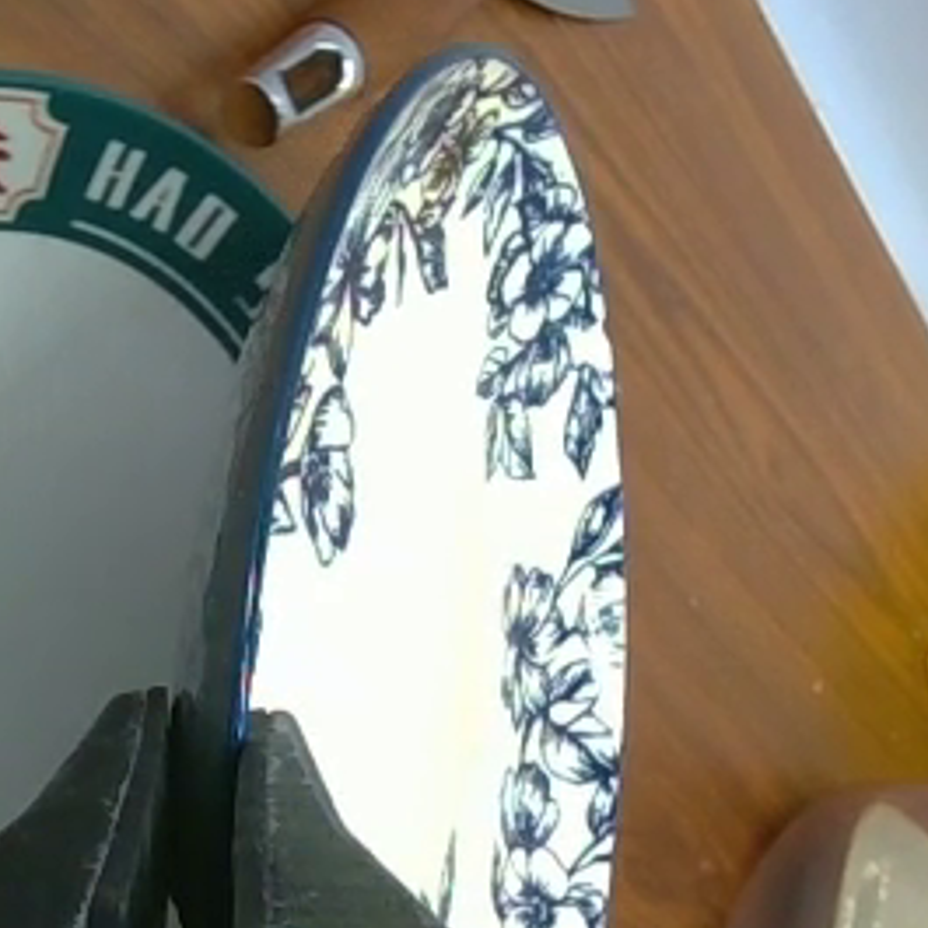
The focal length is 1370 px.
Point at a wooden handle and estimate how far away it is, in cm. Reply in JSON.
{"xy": [393, 15], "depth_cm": 34.5}
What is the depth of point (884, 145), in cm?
62.1
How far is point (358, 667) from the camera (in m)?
0.245
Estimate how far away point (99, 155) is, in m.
0.255
